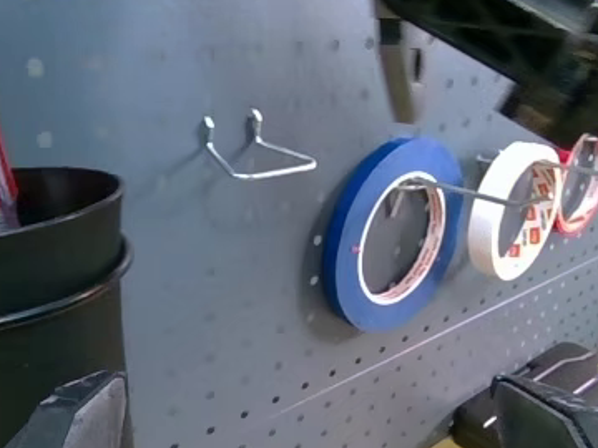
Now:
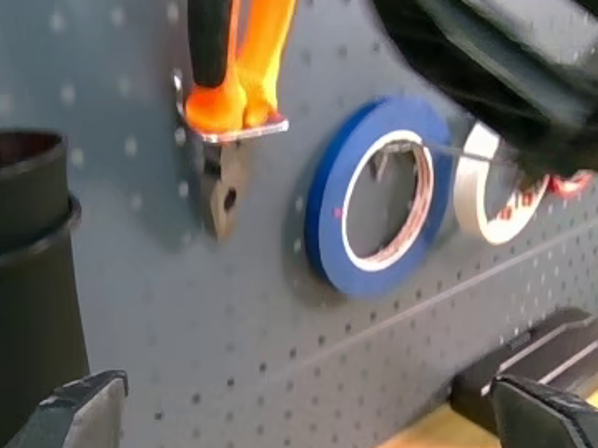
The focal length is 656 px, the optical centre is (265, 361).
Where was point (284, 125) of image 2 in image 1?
[312, 165]
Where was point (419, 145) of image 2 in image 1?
[433, 184]
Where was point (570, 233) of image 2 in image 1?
[570, 270]
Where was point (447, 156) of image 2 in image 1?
[459, 196]
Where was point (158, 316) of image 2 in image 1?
[179, 348]
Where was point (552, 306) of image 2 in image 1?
[550, 341]
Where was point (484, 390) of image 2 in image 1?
[486, 423]
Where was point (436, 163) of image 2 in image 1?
[448, 202]
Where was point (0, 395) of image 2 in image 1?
hidden
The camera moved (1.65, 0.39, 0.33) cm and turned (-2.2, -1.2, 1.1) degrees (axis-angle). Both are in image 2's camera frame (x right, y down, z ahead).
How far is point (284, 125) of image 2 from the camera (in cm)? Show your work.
Same point in image 1: (312, 165)
Lens distortion: small
Without the rotation = (312, 165) rotated by (2.2, 1.2, -1.1) degrees = (322, 136)
Parallax in x = 322 - 284 = 38 px
Pixels from centre = 322 - 265 = 57 px
Depth = (focal length × move right - pixels from centre × move ahead) / parallax = (656 × 1.65 - 57 × 0.33) / 38 = (1082.4 - 18.81) / 38 = 1063.59 / 38 = 28.0 cm
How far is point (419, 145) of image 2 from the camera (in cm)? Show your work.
Same point in image 1: (433, 184)
Lens distortion: small
Without the rotation = (433, 184) rotated by (2.2, 1.2, -1.1) degrees = (446, 152)
Parallax in x = 446 - 419 = 27 px
Pixels from centre = 446 - 265 = 181 px
Depth = (focal length × move right - pixels from centre × move ahead) / parallax = (656 × 1.65 - 181 × 0.33) / 27 = (1082.4 - 59.73) / 27 = 1022.67 / 27 = 37.9 cm
